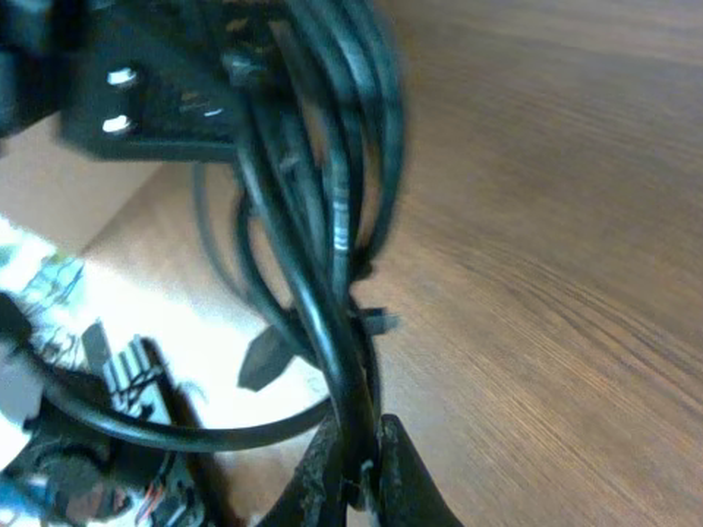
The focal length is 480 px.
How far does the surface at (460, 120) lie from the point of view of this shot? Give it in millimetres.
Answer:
547 millimetres or so.
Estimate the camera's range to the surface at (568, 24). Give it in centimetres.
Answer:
It's roughly 53.4 centimetres from the lens.
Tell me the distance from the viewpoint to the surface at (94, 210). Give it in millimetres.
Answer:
Roughly 877 millimetres.
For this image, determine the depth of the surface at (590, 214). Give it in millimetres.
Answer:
About 402 millimetres.
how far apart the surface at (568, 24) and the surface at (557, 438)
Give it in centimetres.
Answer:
About 46.1 centimetres, straight-line.
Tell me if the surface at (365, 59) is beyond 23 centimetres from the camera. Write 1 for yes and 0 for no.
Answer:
0
